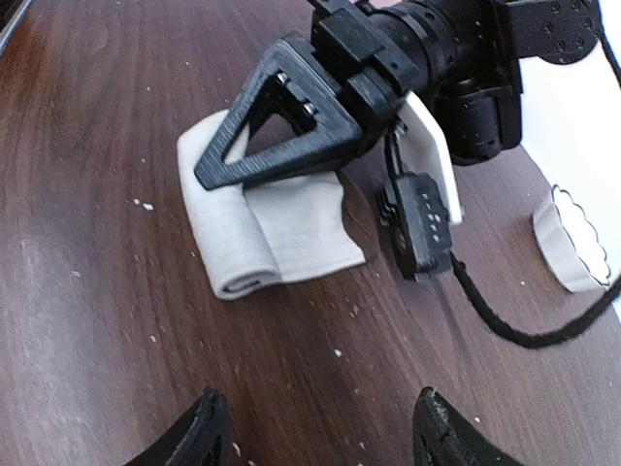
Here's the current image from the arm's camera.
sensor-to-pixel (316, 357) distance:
15.3 centimetres
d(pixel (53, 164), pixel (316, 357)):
17.7 centimetres
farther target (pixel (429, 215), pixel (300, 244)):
pixel (300, 244)
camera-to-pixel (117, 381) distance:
10.9 centimetres
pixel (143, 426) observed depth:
10.4 centimetres
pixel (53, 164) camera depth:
14.0 centimetres
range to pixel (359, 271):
19.1 centimetres
